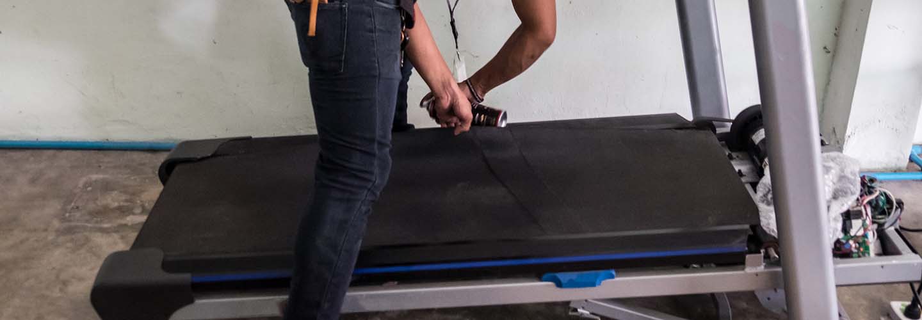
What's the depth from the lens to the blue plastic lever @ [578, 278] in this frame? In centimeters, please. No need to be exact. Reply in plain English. The depth of the blue plastic lever @ [578, 278] is 211 cm.
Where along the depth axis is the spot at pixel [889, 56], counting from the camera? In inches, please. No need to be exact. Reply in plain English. The z-distance from the camera to the spot at pixel [889, 56] is 105 in.
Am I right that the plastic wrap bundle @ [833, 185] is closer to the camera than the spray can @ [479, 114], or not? yes
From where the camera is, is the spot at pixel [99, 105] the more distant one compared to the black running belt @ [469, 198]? yes
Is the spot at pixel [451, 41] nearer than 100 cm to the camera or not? no
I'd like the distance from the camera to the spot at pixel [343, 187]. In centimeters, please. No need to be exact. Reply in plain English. In this image, the depth of the spot at pixel [343, 187] is roughly 191 cm.
